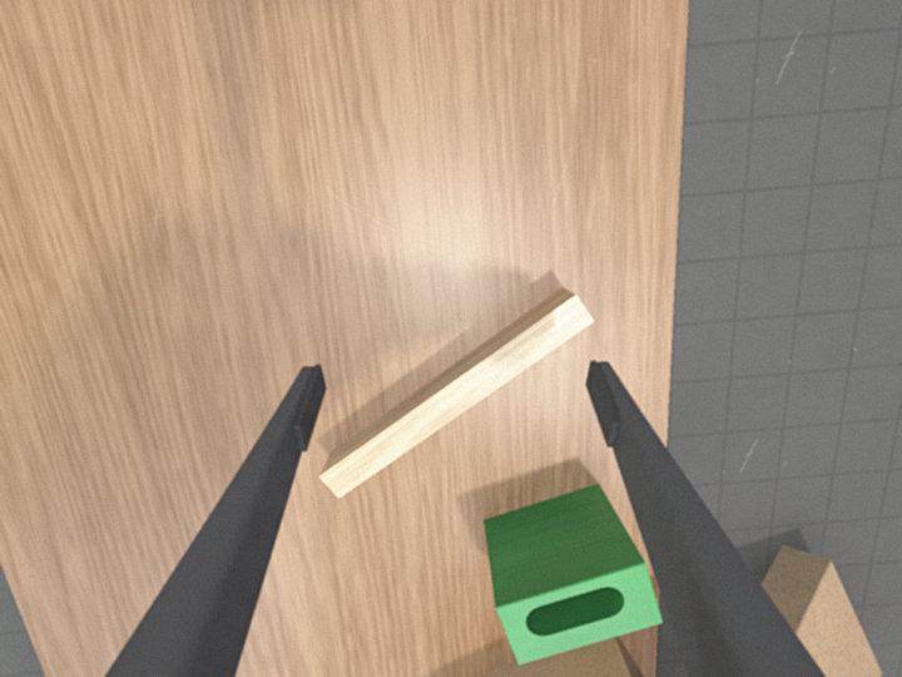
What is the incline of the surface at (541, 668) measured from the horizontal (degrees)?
90

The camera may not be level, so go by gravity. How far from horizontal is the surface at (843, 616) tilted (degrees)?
32

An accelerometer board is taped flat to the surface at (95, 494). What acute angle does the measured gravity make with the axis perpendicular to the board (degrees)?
0

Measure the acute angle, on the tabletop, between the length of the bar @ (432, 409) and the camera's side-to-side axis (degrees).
37

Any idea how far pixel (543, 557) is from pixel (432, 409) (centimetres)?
8.4

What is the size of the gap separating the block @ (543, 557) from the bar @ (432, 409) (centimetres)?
6.6

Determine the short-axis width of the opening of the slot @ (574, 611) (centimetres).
1.6

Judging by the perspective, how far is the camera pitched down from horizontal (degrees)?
75

